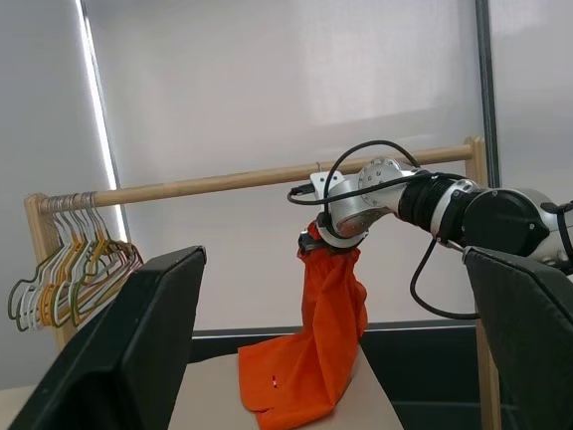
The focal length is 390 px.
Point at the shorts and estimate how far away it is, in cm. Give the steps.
Pixel: (312, 337)
Endpoints: (259, 425), (353, 269)
Span in pixels = sqrt((353 - 259)^2 + (425 - 269)^2) = 182 px
Physical span: about 24.3 cm
Depth = focal length * physical span / span in pixels = 390 * 24.3 / 182 = 52.1 cm
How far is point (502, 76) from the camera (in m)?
1.039
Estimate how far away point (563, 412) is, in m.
0.067
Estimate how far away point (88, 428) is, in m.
0.062
